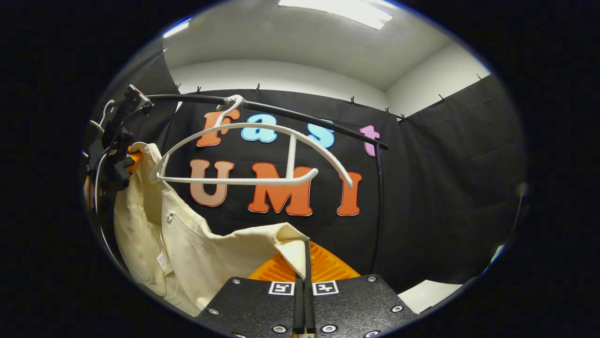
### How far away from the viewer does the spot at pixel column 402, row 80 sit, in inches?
59.3

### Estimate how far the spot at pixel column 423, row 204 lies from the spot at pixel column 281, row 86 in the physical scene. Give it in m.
1.980

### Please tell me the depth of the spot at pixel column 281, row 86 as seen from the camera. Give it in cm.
147.1

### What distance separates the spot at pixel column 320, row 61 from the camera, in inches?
63.1

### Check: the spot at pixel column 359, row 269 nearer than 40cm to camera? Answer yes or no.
no

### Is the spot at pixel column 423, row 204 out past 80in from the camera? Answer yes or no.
no

